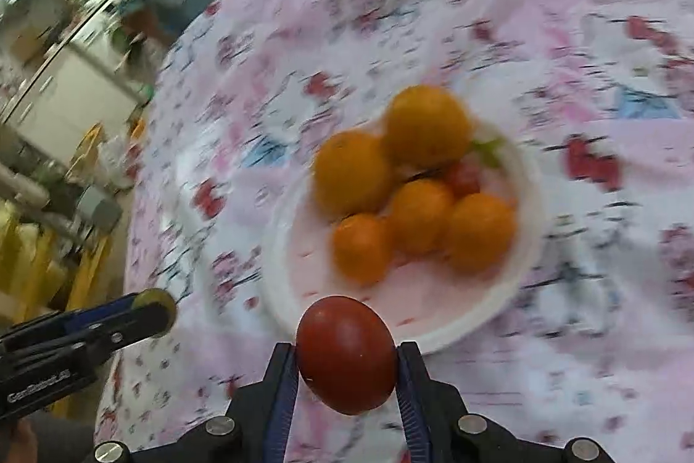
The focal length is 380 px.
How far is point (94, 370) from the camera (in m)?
0.14
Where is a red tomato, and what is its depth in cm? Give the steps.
Location: (346, 350)
Edges: (326, 296), (365, 412)
Apparent size = √((365 − 326)² + (412 − 296)²) = 122 px
Actual size ≈ 4.0 cm
Depth = focal length × actual size / apparent size = 380 × 4.0 / 122 = 12.5 cm
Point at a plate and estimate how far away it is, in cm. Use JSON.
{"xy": [424, 303], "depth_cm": 22.6}
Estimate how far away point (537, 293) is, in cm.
19.2
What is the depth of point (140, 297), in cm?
21.1
